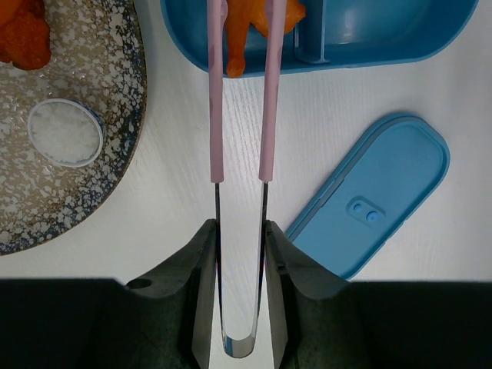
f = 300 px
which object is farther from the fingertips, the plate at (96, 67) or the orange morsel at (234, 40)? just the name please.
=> the plate
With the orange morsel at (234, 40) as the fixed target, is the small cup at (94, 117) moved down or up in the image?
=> up
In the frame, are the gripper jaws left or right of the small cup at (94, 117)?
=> right
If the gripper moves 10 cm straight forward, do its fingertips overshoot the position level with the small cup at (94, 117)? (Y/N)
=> Y
